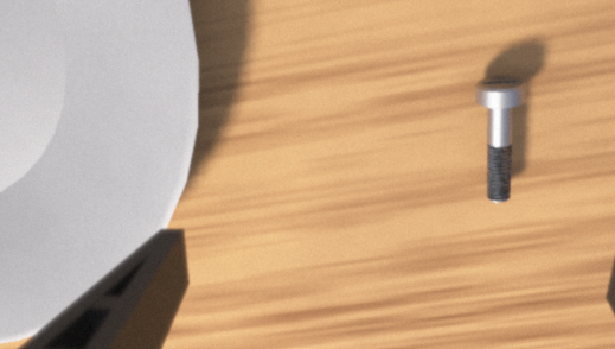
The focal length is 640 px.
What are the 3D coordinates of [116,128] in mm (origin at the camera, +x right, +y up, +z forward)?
(-61, 15, 212)

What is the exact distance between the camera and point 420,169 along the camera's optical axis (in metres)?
0.219

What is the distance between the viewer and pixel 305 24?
203 millimetres

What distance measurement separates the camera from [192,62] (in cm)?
18.7

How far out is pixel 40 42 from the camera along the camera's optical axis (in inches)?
8.30

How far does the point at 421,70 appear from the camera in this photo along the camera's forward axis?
0.204 metres

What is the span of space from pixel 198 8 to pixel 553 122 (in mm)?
120

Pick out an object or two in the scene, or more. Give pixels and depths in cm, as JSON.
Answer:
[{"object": "bolt", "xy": [499, 129], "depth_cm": 19.8}]

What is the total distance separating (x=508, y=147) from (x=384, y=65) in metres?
0.048

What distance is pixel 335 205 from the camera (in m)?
0.229

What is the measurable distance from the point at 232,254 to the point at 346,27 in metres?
0.095

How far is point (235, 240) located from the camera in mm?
239

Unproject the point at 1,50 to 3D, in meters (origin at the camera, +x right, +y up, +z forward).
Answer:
(-0.097, 0.039, 0.214)

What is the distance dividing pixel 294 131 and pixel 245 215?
3.8 centimetres

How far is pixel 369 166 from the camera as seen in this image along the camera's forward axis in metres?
0.221

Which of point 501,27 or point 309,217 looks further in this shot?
point 309,217
